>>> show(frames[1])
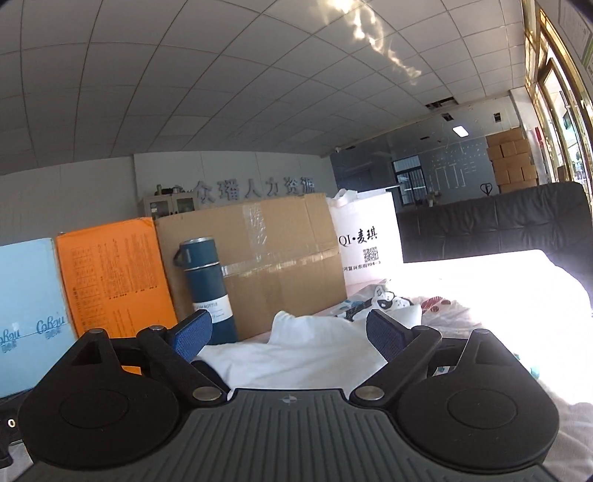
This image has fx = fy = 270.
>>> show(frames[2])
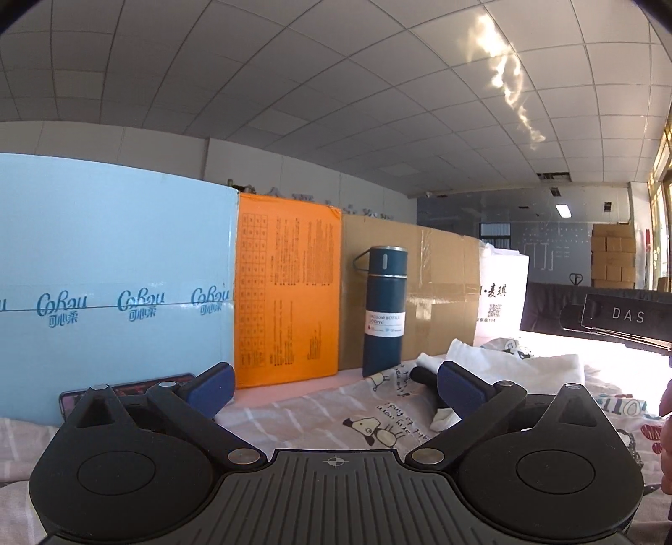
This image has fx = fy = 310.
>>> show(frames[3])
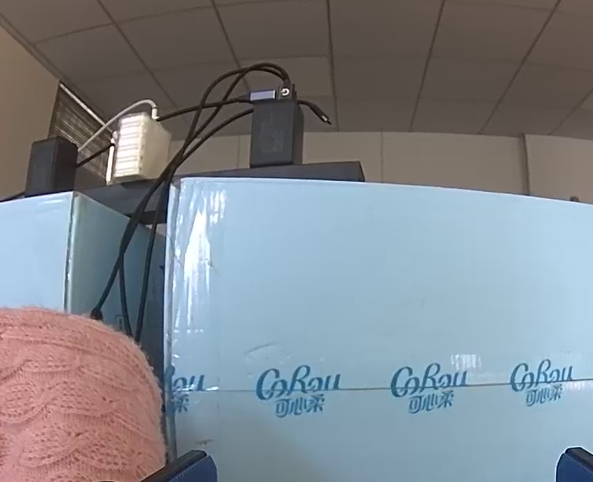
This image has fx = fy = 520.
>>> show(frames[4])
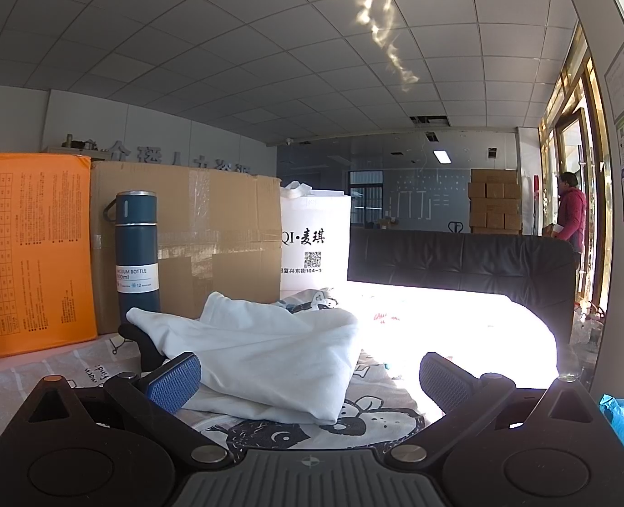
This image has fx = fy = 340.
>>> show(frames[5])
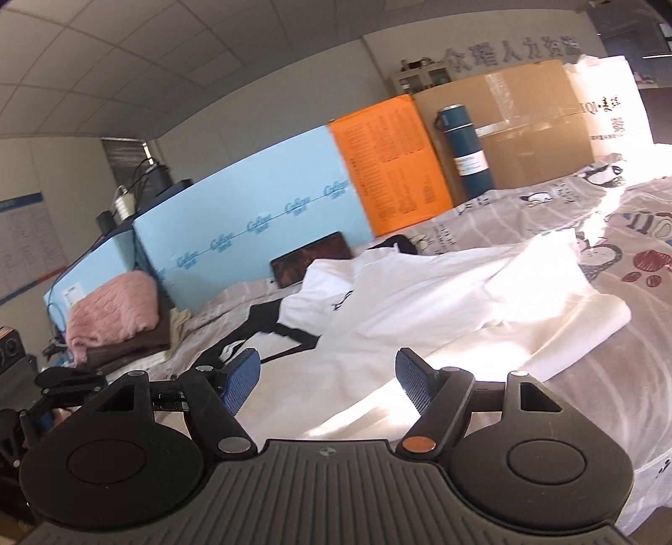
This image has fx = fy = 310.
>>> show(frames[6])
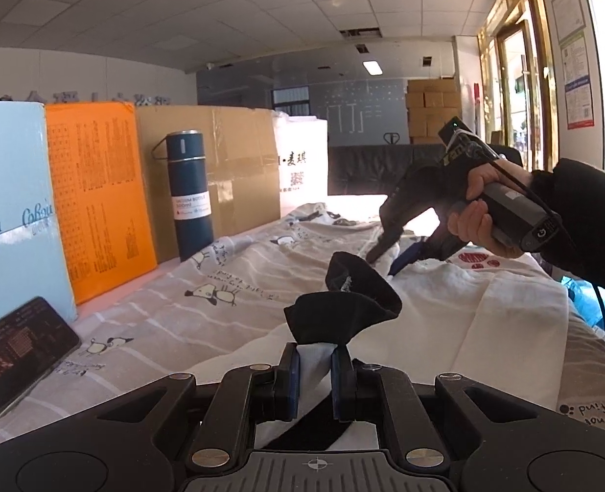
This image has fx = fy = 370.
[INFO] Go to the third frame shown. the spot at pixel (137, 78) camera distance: 3.387 m.
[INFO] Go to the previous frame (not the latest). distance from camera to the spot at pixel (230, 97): 3.716 m.
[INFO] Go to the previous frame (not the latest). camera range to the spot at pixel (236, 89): 3.683 m.
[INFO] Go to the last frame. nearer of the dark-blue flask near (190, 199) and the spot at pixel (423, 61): The dark-blue flask near (190, 199).
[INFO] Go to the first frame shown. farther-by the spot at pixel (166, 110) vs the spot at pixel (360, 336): 2.419 m.
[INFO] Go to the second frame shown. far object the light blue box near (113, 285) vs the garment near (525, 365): The garment.
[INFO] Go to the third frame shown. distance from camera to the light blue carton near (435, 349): 0.333 m.
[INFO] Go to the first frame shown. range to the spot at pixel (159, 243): 0.476 m.
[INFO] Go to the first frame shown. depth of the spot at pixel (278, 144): 4.970 m.
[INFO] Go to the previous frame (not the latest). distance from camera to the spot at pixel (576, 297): 0.194 m.
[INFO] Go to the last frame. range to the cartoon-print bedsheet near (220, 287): 0.414 m.
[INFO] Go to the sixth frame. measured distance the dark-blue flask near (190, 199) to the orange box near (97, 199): 0.154 m.
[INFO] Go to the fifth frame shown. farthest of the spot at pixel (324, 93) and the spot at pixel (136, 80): The spot at pixel (324, 93).
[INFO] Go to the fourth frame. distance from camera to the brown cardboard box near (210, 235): 0.611 m.
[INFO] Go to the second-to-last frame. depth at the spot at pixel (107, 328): 0.494 m.
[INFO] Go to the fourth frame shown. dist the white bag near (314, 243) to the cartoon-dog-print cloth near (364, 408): 0.616 m.
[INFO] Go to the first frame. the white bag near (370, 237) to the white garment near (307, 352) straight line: 0.498 m.
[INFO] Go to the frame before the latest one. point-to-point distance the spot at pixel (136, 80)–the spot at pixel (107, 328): 2.988 m.
